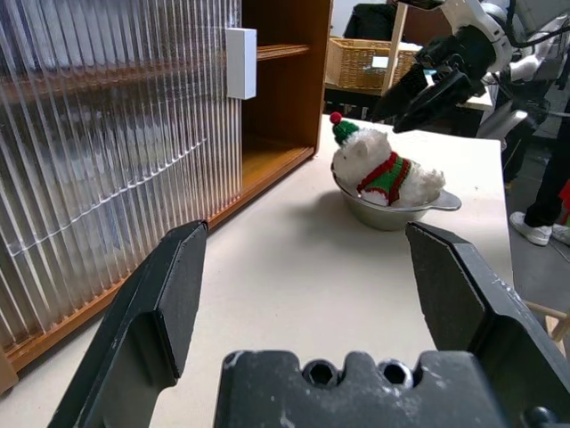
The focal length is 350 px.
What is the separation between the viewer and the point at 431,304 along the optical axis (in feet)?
0.31

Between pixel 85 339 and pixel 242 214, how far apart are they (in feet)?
0.67

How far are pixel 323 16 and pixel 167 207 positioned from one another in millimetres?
335

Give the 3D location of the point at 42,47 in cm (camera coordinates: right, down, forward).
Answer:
(-13.1, -9.1, 18.7)

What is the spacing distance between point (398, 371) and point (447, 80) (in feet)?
1.03

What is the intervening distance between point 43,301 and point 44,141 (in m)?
0.10

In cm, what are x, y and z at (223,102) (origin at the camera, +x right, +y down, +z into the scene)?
(-5.8, -10.8, 33.1)

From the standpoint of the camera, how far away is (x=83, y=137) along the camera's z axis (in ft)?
0.72

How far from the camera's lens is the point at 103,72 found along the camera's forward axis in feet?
0.72

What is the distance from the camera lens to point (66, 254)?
23.1 cm

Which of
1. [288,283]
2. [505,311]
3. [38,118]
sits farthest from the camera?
[288,283]

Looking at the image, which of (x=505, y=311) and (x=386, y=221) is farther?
(x=386, y=221)

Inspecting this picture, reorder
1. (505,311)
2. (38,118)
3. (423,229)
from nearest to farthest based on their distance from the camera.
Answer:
(505,311), (423,229), (38,118)

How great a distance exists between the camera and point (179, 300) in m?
0.08

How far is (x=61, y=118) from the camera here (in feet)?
0.67

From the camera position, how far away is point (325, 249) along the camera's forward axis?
34.7 cm

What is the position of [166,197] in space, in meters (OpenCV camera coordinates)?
(-0.100, -0.016, 0.298)

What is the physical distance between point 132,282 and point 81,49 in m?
0.19

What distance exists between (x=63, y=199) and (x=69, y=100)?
2.40 inches

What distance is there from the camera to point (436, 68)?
33.1 cm

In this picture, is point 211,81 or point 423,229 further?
point 211,81

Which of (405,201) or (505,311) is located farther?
(405,201)

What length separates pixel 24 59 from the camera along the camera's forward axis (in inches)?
7.13
